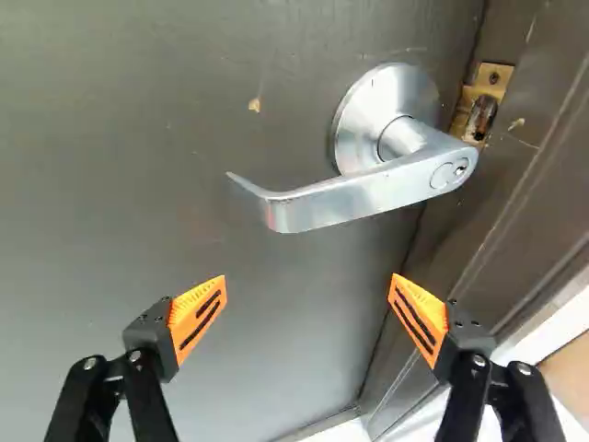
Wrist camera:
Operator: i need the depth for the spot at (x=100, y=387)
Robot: 9.7 centimetres.
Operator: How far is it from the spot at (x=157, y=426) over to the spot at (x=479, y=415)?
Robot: 11.9 centimetres.
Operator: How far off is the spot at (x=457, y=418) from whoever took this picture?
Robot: 8.0 centimetres.
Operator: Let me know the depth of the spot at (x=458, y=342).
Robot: 11.0 centimetres.
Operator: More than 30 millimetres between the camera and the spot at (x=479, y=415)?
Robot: Yes.
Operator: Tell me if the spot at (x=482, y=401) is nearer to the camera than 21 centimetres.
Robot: Yes.
